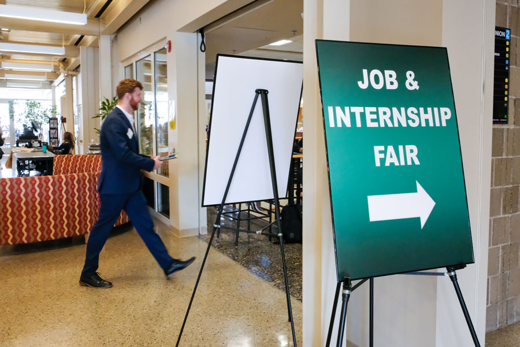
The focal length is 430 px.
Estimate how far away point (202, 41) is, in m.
5.031
